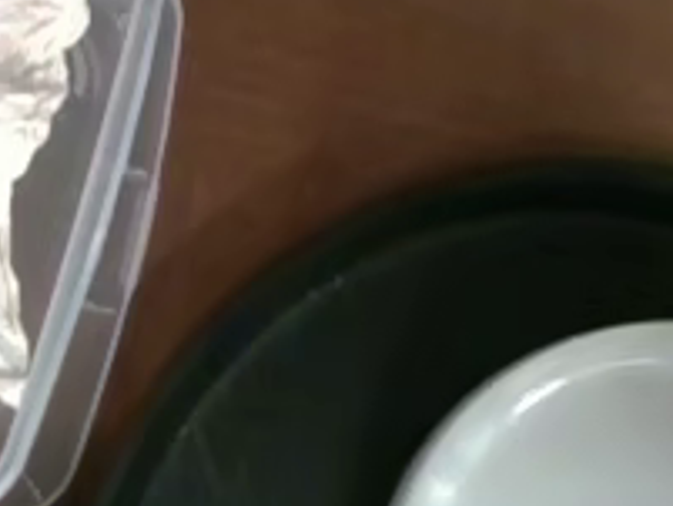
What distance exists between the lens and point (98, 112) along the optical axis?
0.361 meters

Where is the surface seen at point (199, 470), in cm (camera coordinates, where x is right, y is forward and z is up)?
(-4.3, 34.7, -6.9)

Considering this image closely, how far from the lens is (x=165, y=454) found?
34.3cm

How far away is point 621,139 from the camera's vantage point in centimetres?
40.7

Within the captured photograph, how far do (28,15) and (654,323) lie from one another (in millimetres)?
234

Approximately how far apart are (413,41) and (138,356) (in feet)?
0.496

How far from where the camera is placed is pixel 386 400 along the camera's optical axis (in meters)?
0.364

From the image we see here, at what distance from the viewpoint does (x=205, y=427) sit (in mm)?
350

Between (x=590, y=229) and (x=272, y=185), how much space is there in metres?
0.115

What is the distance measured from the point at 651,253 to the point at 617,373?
0.152ft

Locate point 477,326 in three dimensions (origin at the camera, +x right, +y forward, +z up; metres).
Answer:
(0.048, 0.375, -0.025)

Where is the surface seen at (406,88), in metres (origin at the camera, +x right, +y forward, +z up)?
(0.026, 0.394, 0.059)

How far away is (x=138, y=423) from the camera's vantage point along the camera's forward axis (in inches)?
13.19

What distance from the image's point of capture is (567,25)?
413mm

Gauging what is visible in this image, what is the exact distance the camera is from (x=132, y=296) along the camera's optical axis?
0.357 m

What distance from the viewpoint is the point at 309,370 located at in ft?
1.182
